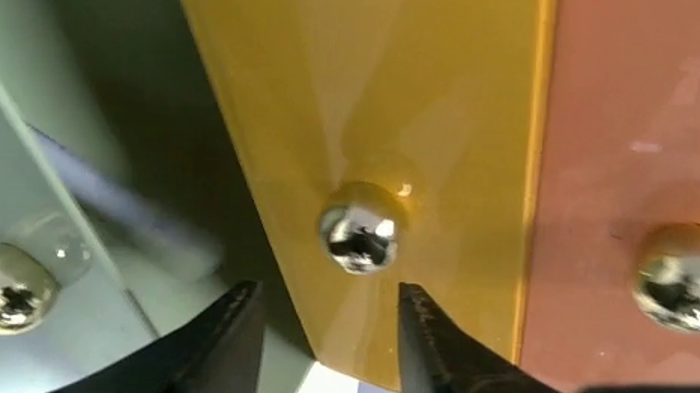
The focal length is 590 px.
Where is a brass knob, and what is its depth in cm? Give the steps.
Location: (690, 288)
Endpoints: (691, 224), (691, 332)
Size in the image = 332 - 224 = 108 px
Physical size ≈ 2.3 cm
Distance = focal length * physical size / size in the image = 590 * 2.3 / 108 = 12.6 cm
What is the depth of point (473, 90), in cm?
11.9
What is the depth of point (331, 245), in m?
0.148
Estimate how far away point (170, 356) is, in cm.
9.5
